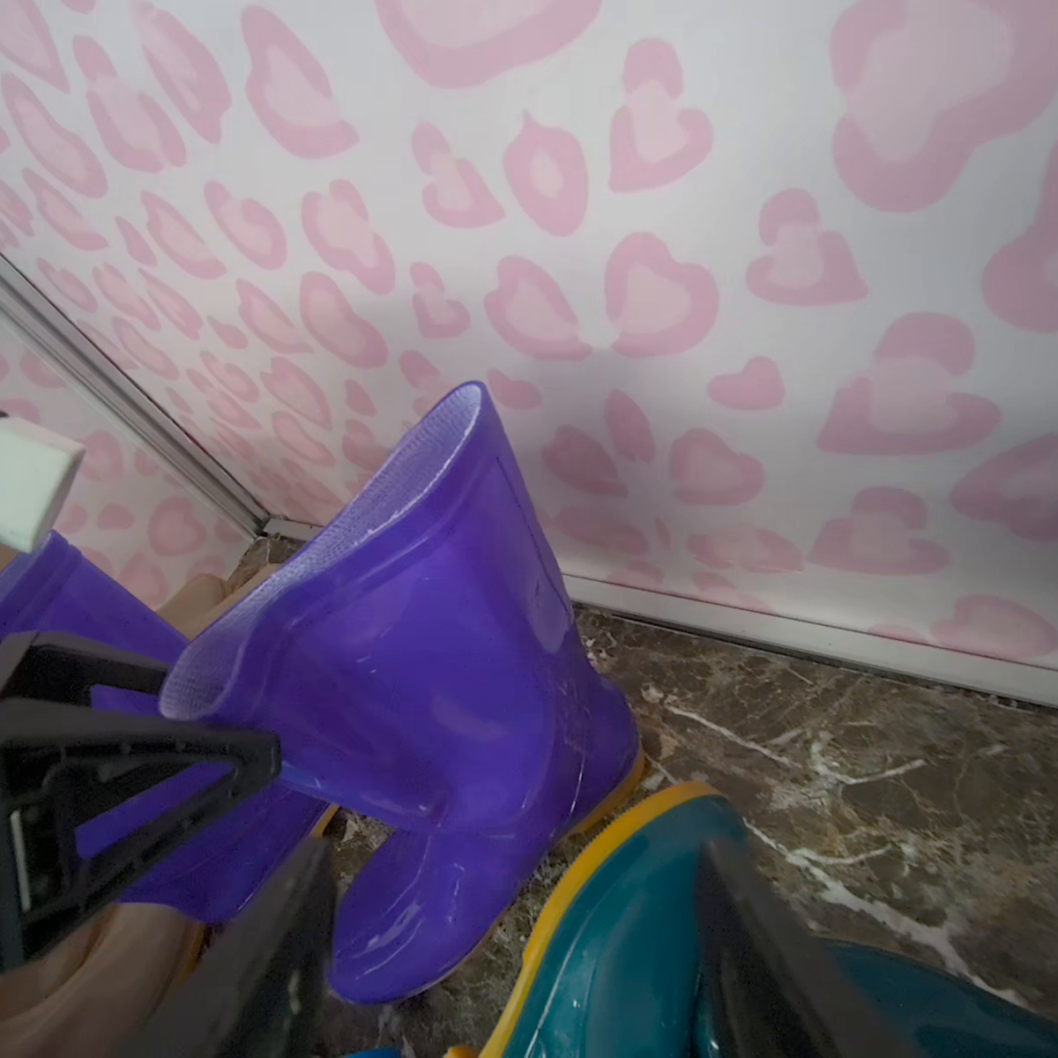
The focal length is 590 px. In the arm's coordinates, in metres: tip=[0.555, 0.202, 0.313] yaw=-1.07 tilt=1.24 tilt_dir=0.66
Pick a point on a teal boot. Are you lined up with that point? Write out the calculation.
Teal boot: pixel (629, 917)
Where the gripper would land if lowered vertically: (762, 1039)
Error right in the picture ≈ -0.039 m
Error up in the picture ≈ 0.039 m
Picture right, in the arm's axes = (cos(yaw), sin(yaw)) = (cos(-1.07), sin(-1.07)) = (0.480, -0.877)
Picture up, in the arm's axes = (-sin(yaw), cos(yaw)) = (0.877, 0.480)
Move = error right × picture right + error up × picture up = -0.039 × (0.480, -0.877) + 0.039 × (0.877, 0.480) = (0.015, 0.053) m
New position = tip + move = (0.555, 0.202) + (0.015, 0.053) = (0.570, 0.255) m
Length of the move = √(0.015² + 0.053²) = 0.055 m
Lined up (within 0.02 m)? 0.055 ≥ 0.02, so no
